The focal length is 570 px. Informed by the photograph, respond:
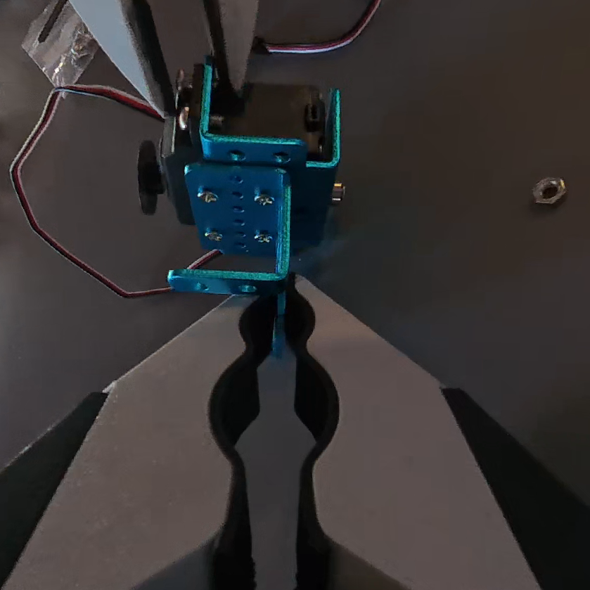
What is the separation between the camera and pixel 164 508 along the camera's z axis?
7.3 centimetres

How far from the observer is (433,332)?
0.148 m

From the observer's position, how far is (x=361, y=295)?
0.163 metres

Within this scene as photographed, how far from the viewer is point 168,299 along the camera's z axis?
0.203 m

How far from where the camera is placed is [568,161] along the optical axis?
14.6 centimetres

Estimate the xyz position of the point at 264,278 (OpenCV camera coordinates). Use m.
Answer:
(-0.006, -0.003, 0.118)

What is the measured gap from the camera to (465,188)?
15.8 centimetres

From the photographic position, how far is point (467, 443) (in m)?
0.084

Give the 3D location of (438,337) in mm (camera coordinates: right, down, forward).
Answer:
(37, 12, 147)

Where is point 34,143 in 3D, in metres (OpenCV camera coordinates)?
(-0.131, -0.075, 0.289)

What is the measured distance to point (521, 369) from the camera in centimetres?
13.4

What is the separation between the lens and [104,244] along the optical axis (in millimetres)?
233
